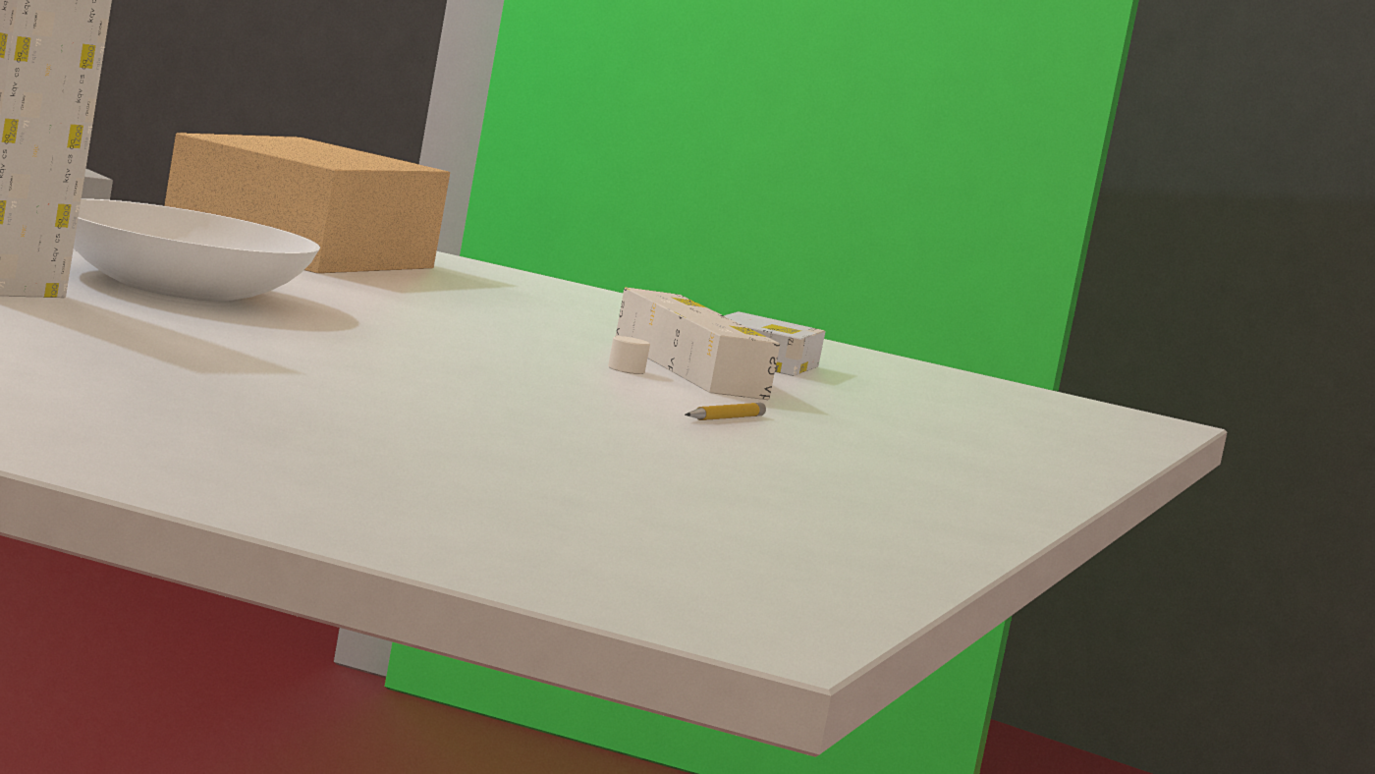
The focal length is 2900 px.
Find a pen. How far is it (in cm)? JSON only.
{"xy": [728, 411], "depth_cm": 189.1}
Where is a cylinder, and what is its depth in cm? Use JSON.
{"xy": [629, 355], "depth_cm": 201.3}
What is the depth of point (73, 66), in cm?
184.5
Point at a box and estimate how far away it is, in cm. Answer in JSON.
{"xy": [316, 196], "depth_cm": 222.4}
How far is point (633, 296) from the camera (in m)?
2.142
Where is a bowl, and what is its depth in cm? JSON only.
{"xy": [186, 259], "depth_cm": 192.9}
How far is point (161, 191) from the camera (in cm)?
539.4
